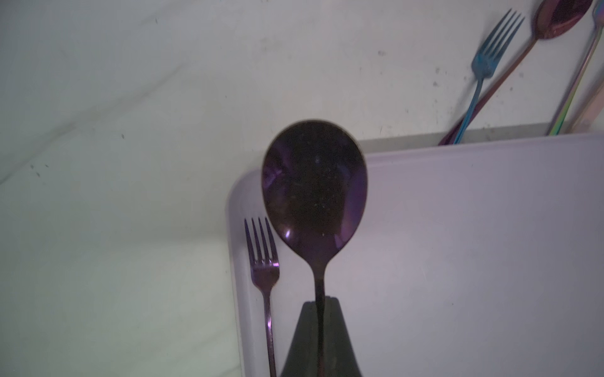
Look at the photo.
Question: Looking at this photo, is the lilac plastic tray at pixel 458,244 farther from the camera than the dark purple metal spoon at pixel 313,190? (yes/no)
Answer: Yes.

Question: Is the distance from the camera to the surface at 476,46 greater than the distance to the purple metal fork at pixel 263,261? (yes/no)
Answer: Yes.

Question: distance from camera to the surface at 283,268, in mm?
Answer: Roughly 186 mm.

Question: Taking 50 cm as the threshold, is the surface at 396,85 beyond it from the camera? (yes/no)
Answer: No.

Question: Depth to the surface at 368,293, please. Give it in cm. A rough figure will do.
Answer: Roughly 19 cm.

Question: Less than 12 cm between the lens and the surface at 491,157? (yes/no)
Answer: No.

